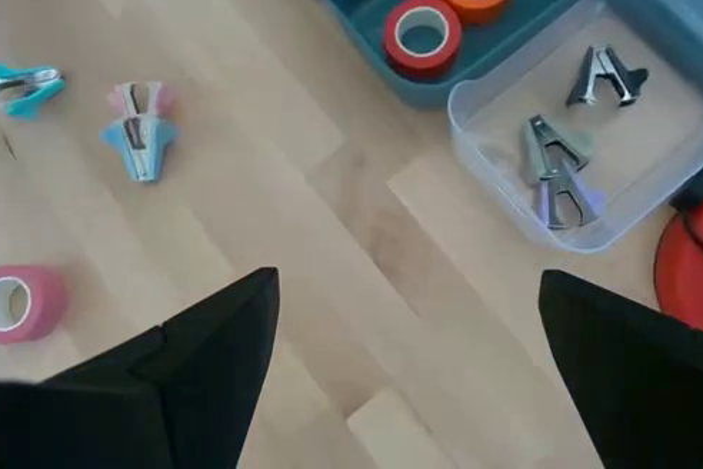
- If the photo were rotated a quarter turn clockwise, would the orange roll at pixel (479, 9) end up nearer the top or bottom?
= bottom
- If the image were mirrored left to right before planning, on which side, left or right, would the orange roll at pixel (479, 9) appear?
= left
